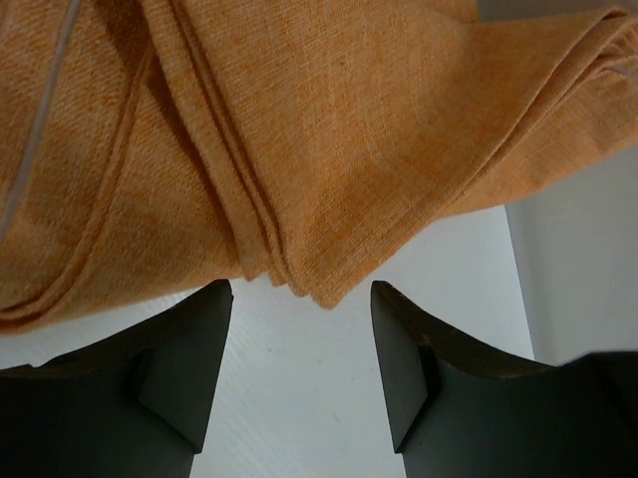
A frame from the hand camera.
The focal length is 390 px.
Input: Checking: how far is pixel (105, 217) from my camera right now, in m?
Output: 0.137 m
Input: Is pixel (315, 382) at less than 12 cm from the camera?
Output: No
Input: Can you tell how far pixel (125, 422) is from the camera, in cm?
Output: 6.6 cm
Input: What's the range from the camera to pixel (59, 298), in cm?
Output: 13.2 cm
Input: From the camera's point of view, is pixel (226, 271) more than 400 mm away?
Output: No
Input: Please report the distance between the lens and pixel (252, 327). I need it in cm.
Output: 21.6 cm
